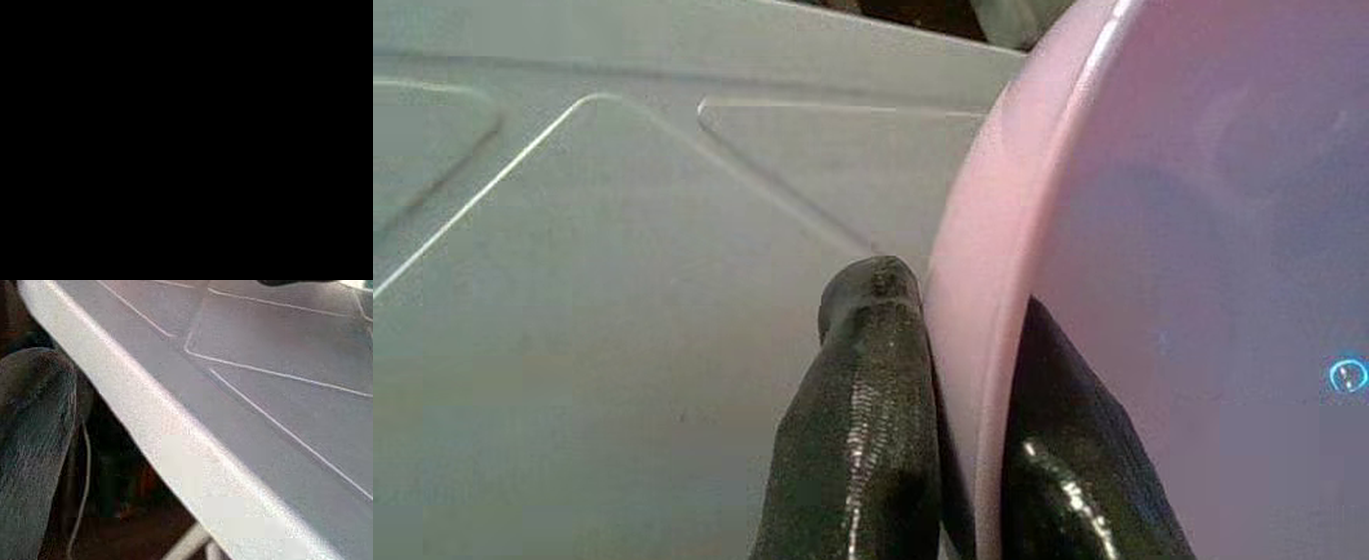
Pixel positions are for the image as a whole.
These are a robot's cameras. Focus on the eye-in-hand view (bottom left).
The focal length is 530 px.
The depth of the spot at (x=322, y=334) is 303 mm.
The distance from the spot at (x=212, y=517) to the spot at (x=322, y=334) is 136 mm.
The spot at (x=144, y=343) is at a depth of 283 mm.
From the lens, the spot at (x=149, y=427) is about 267 mm away.
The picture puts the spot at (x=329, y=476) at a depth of 193 mm.
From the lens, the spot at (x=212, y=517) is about 228 mm away.
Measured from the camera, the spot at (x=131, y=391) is 277 mm away.
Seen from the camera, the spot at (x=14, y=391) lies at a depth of 80 mm.
